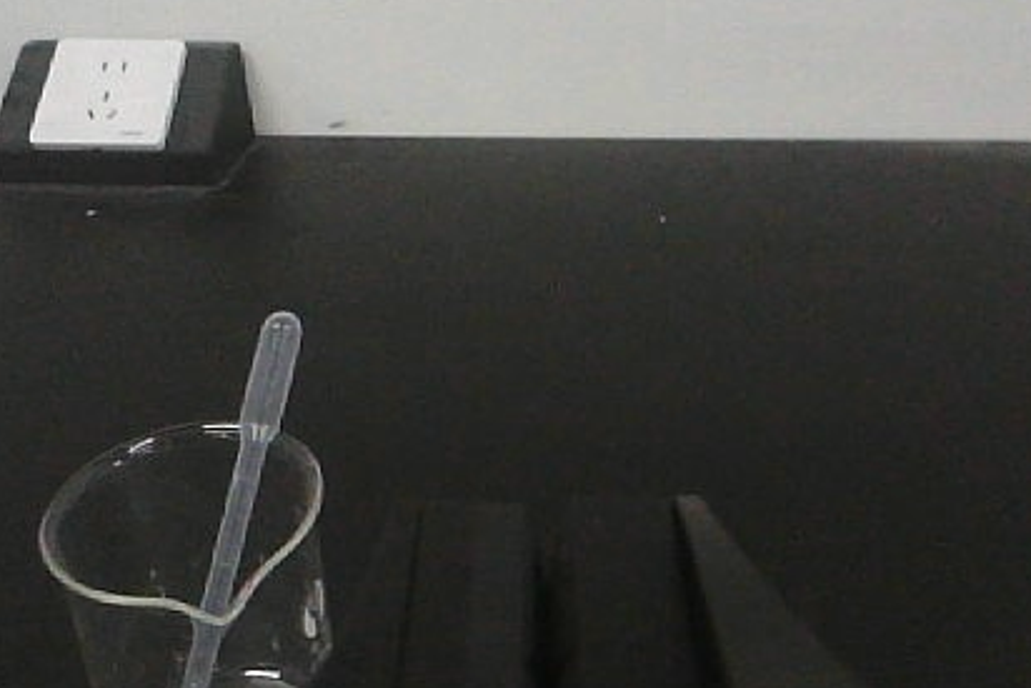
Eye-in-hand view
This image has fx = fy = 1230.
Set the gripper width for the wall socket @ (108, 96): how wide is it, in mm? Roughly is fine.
87 mm
